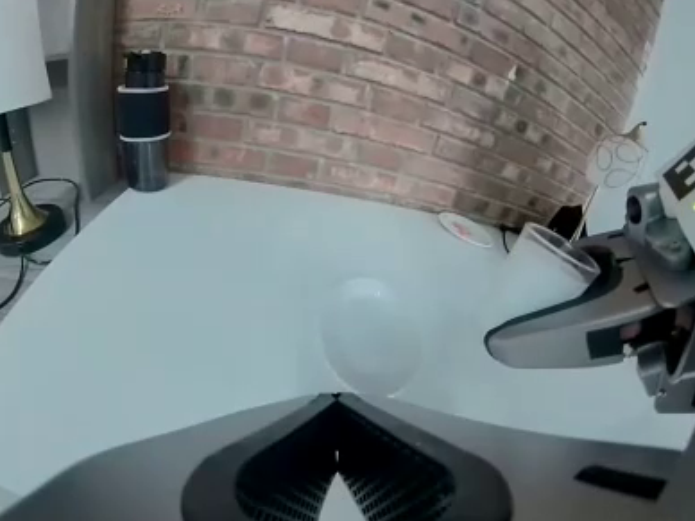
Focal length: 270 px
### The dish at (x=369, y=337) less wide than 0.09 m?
No.

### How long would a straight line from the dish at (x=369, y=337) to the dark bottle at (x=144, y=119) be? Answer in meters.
0.491 m.

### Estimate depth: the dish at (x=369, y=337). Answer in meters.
0.298 m.

